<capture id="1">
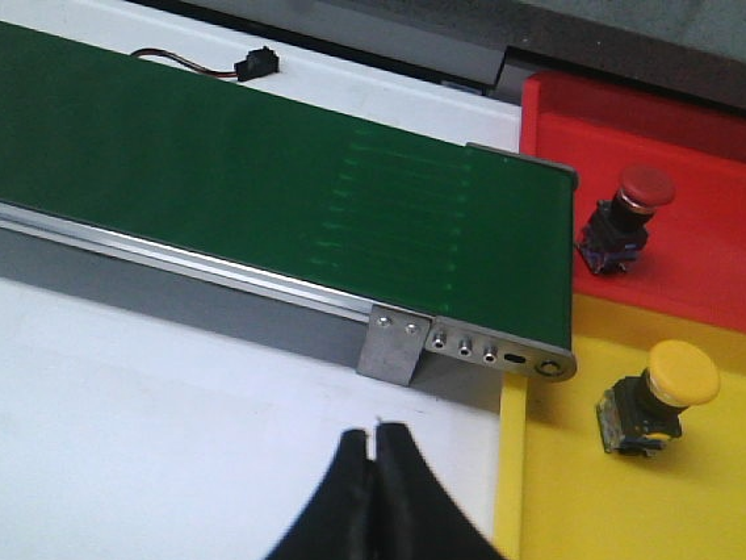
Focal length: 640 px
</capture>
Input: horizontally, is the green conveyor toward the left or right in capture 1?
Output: left
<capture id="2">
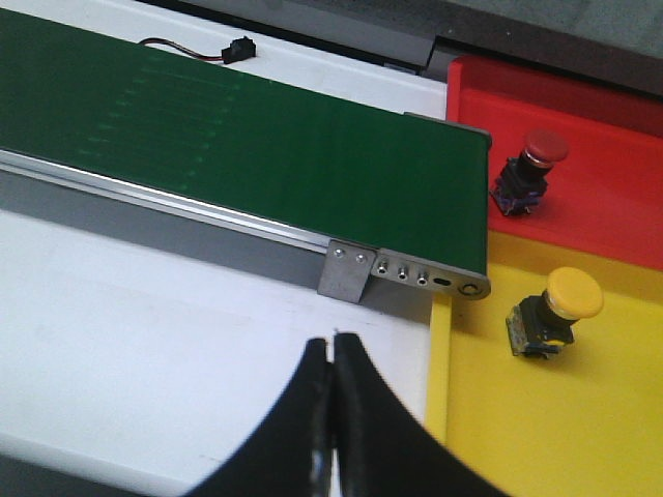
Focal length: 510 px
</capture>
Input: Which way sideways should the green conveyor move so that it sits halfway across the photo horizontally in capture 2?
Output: right
